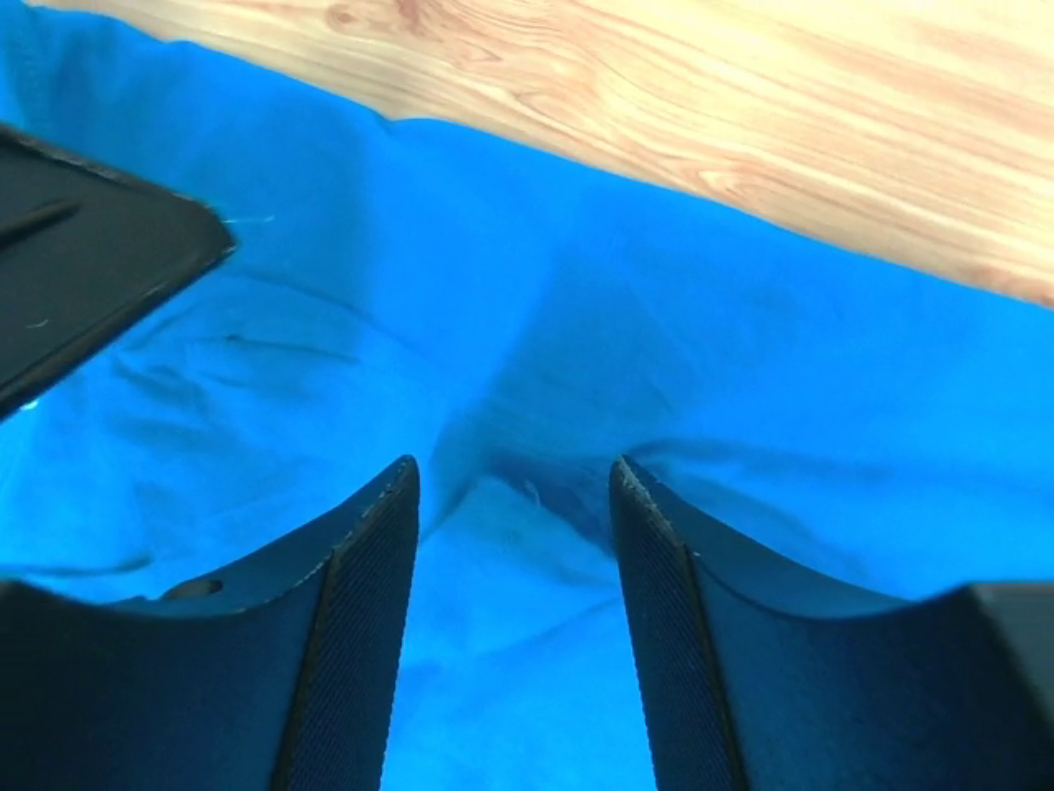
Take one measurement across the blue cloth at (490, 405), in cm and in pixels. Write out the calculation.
Actual size ≈ 17.5 cm
Endpoints: (392, 732), (565, 161)
Apparent size = √((565 - 392)² + (732 - 161)²) = 597 px
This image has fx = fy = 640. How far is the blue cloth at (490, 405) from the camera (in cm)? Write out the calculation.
Depth = focal length × actual size / apparent size = 640 × 17.5 / 597 = 18.8 cm
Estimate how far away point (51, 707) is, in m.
0.040
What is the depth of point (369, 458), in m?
0.185
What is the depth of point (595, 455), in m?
0.174
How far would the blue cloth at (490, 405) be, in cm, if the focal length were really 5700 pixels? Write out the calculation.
Depth = focal length × actual size / apparent size = 5700 × 17.5 / 597 = 167.1 cm
